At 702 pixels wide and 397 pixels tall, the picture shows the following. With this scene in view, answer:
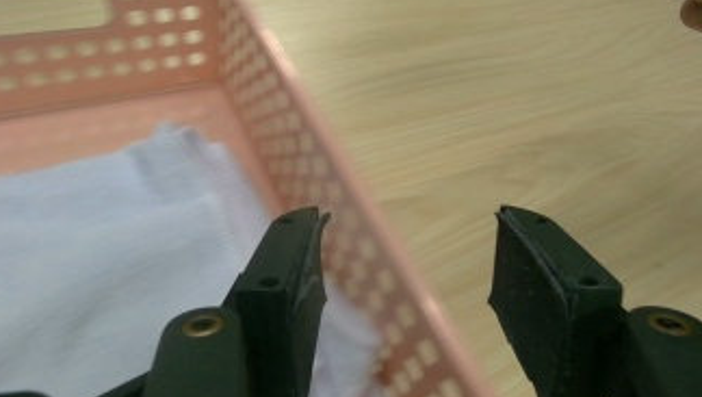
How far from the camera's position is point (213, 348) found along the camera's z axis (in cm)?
6.1

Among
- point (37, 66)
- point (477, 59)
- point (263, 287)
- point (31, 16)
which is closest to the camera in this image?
point (263, 287)

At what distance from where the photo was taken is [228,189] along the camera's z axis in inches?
9.50

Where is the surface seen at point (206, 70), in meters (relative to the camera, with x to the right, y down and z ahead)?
(-0.098, -0.086, 0.325)

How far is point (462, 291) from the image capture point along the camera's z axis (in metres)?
0.262

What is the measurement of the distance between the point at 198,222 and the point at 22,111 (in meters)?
0.153

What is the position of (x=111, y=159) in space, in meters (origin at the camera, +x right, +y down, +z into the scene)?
(-0.126, -0.020, 0.252)

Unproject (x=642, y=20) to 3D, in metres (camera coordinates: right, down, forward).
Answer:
(0.328, -0.200, 0.523)

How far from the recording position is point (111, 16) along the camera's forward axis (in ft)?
0.906

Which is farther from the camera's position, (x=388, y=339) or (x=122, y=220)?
(x=122, y=220)

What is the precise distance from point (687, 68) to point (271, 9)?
1.366ft

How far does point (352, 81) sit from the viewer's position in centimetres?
36.5

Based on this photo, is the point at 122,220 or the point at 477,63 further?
the point at 477,63

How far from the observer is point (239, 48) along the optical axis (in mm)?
282

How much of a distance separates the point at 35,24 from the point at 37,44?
0.099 meters

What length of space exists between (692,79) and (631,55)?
0.063m

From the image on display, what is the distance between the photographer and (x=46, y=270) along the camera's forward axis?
204 millimetres

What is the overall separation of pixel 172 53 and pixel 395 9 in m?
0.223

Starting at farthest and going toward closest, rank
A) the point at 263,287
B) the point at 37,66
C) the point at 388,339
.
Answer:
the point at 37,66 → the point at 388,339 → the point at 263,287

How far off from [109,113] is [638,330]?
31.4 centimetres

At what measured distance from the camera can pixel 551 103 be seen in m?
0.392

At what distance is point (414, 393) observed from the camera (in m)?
0.176

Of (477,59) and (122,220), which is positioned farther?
(477,59)
